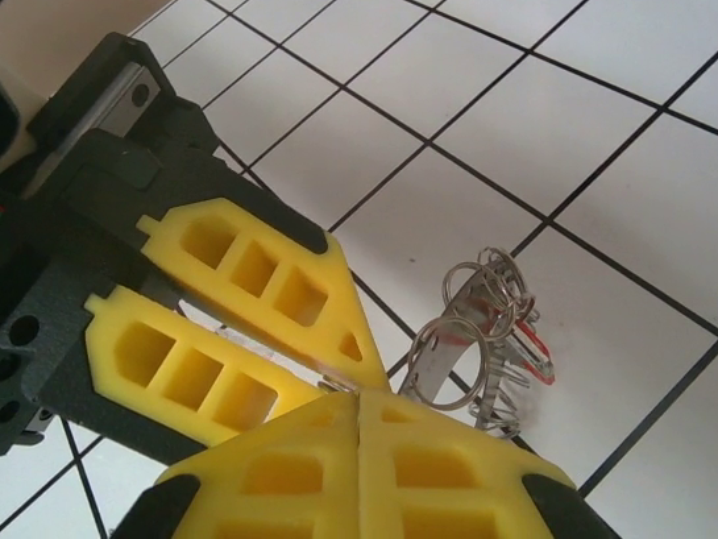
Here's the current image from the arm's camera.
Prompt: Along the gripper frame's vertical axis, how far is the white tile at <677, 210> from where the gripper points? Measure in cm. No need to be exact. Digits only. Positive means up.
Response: -4

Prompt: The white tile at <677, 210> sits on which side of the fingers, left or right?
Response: right

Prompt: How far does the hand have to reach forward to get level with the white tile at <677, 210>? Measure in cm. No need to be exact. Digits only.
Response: 18

